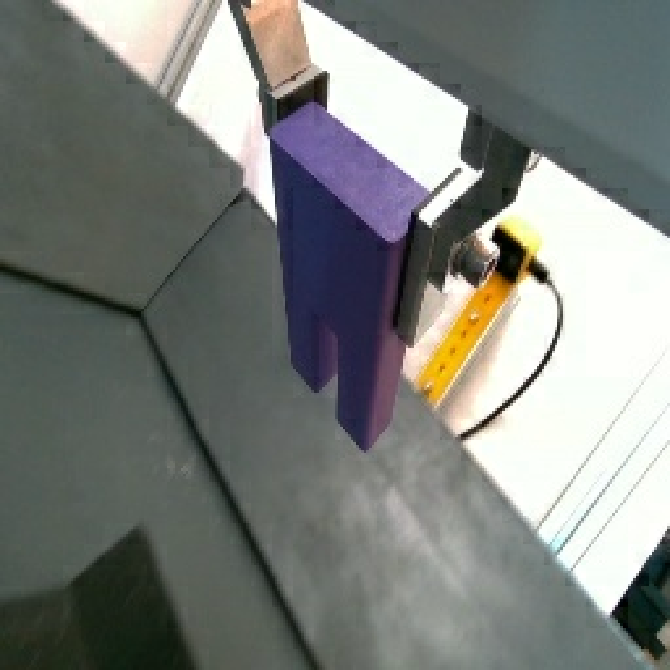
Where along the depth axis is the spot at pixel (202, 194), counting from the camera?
Looking through the camera, the spot at pixel (202, 194) is about 54.5 cm away.
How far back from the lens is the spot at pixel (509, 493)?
The spot at pixel (509, 493) lies at roughly 45.9 cm from the camera.
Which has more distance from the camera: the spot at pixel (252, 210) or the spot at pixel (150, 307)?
Between the spot at pixel (150, 307) and the spot at pixel (252, 210), the object deeper in the scene is the spot at pixel (252, 210).
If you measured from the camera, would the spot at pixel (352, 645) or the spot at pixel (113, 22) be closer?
Between the spot at pixel (113, 22) and the spot at pixel (352, 645), the nearer to the camera turns out to be the spot at pixel (352, 645).
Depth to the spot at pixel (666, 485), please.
The distance between the lens and the spot at pixel (666, 485) is 37.9 cm.
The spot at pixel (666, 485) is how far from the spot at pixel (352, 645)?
From the spot at pixel (352, 645) to the spot at pixel (666, 485) it is 31.5 cm.
